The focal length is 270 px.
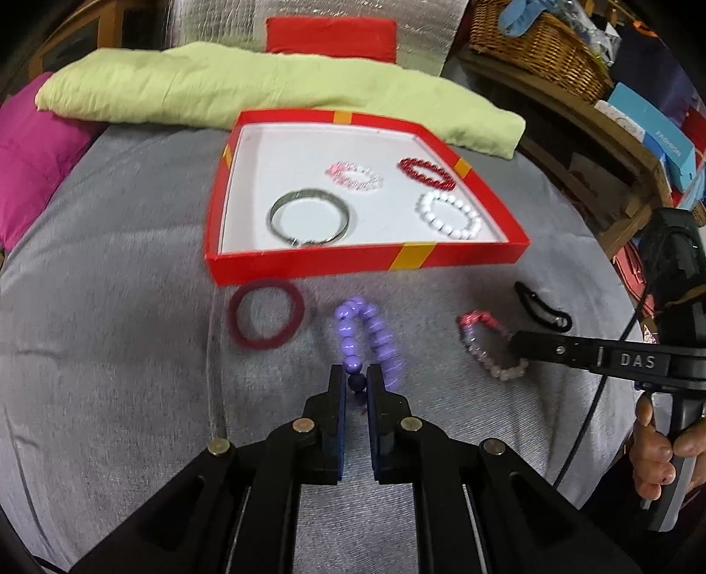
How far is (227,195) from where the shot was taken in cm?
20.4

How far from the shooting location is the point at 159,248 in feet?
0.55

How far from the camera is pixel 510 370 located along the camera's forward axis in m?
0.16

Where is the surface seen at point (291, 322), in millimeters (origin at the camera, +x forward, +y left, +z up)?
(154, 35, -11)

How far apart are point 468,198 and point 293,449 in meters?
0.30

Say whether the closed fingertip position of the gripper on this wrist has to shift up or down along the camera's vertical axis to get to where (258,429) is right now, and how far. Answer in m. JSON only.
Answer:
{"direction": "down", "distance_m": 0.029}

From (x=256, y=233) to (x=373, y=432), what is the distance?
6.37 inches

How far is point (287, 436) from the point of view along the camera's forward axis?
0.245ft

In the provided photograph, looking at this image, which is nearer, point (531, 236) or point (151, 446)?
point (151, 446)

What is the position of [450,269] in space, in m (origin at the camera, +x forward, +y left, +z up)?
(0.206, -0.078, 0.027)

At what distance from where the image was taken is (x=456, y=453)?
0.229 ft

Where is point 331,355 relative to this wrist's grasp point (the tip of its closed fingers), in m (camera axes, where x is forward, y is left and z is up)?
(0.019, 0.011, 0.005)

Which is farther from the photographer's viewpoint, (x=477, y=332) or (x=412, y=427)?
(x=477, y=332)

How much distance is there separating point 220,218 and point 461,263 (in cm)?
19.3

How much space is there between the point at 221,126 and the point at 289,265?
286 millimetres

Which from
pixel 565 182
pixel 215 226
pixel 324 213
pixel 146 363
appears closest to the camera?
pixel 146 363

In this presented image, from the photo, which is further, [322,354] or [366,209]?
[366,209]

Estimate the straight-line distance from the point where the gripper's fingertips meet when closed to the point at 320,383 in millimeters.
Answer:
21

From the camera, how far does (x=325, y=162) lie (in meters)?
0.26

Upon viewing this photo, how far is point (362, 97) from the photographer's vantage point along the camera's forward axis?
12.79 inches

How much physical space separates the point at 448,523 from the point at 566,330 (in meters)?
0.22

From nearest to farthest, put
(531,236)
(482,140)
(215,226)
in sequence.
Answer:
(215,226), (531,236), (482,140)

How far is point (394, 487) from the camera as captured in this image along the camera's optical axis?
11.6cm

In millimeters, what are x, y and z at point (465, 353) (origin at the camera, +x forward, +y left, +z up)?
(166, -75, -33)

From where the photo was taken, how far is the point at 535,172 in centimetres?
44.7

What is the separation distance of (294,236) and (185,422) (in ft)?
0.47

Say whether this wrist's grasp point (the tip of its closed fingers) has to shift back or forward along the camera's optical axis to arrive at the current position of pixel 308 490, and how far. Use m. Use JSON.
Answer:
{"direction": "back", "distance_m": 0.022}
